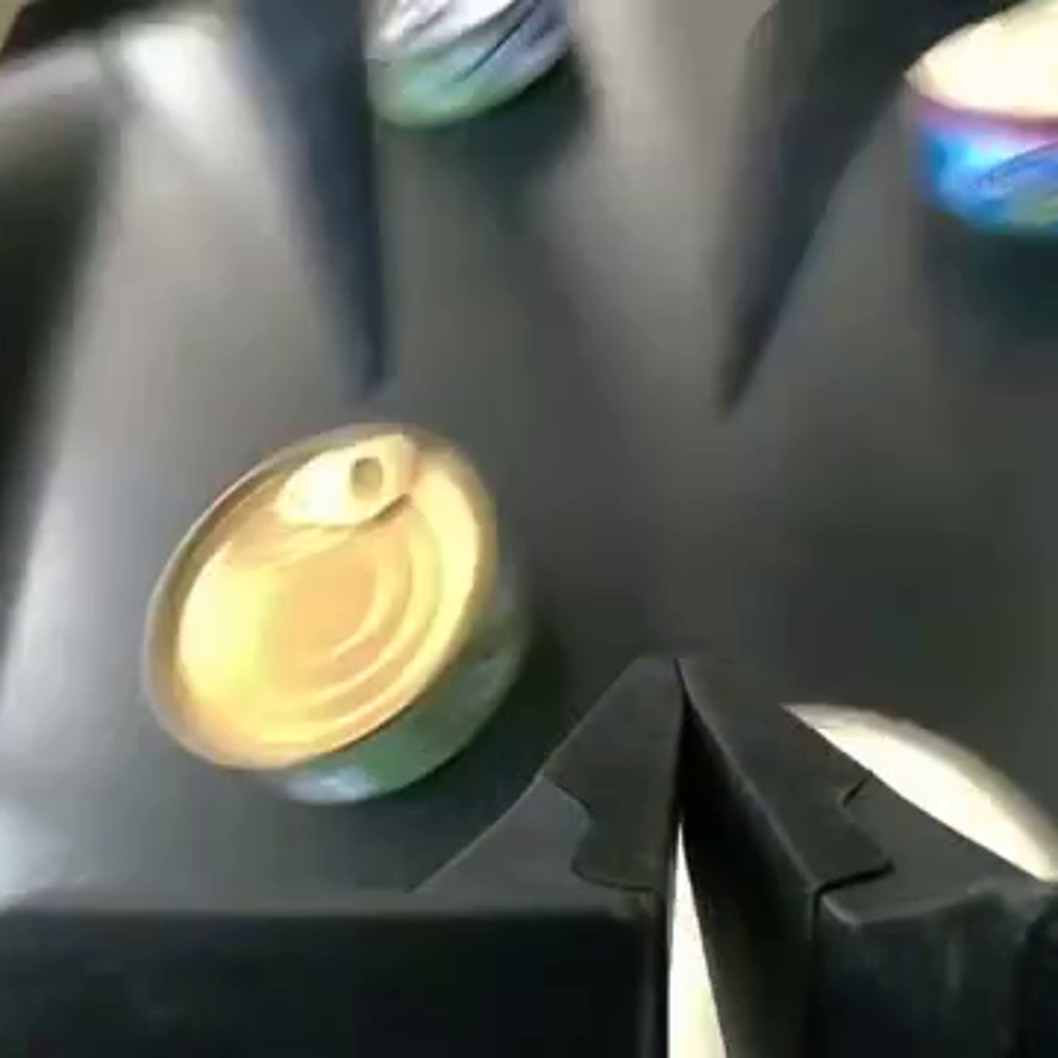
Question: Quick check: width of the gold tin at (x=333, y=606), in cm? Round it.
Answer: 9 centimeters.

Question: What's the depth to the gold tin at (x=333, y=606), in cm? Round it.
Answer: 22 centimeters.

